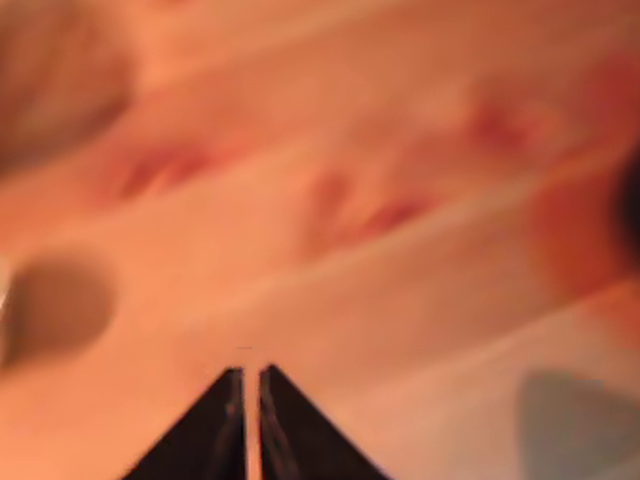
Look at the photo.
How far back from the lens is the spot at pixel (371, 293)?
Approx. 0.280 metres.
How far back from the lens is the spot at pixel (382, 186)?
Approx. 0.302 metres.
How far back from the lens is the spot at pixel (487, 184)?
Approx. 0.306 metres.
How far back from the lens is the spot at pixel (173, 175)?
Approx. 0.295 metres.
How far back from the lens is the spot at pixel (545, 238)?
Approx. 0.297 metres.
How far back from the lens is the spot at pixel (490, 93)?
Approx. 0.328 metres.
